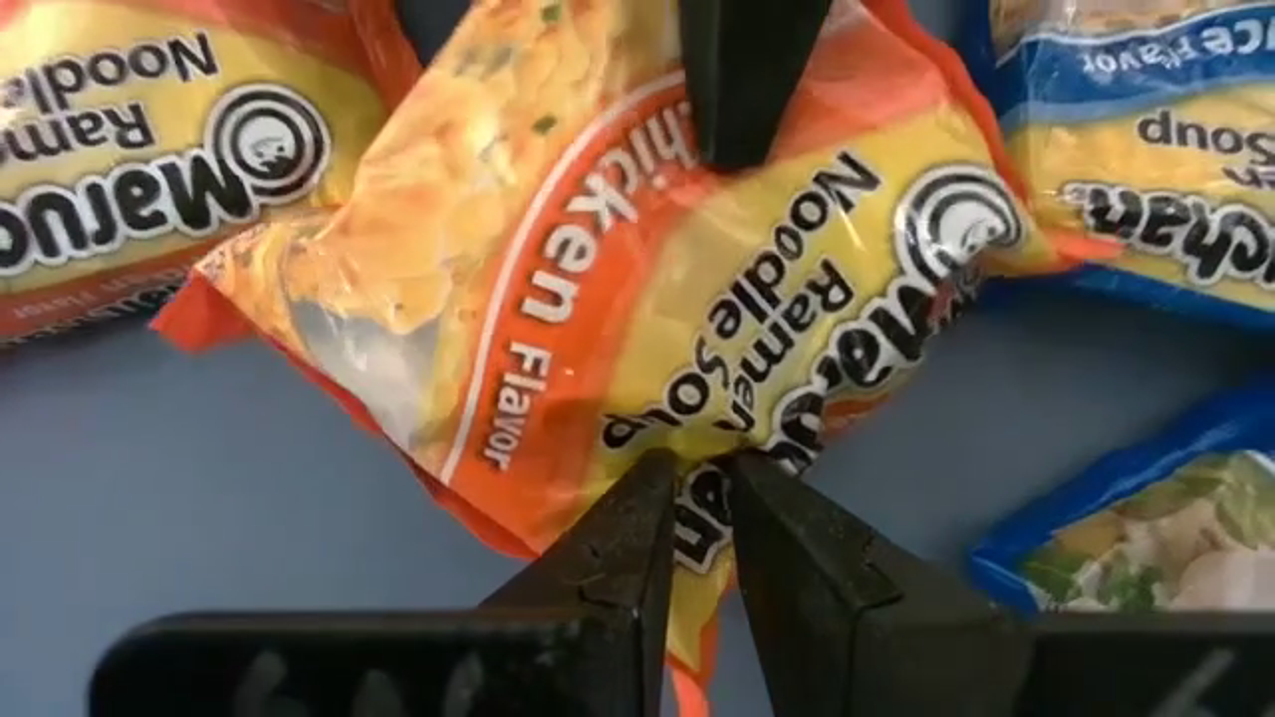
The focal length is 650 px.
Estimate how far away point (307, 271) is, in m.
0.101
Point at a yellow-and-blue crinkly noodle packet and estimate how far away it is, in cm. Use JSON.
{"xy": [1126, 82], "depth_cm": 13.4}
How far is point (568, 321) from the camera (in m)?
0.099
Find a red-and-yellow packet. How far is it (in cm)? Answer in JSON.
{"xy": [564, 301], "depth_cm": 9.9}
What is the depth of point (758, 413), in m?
0.101
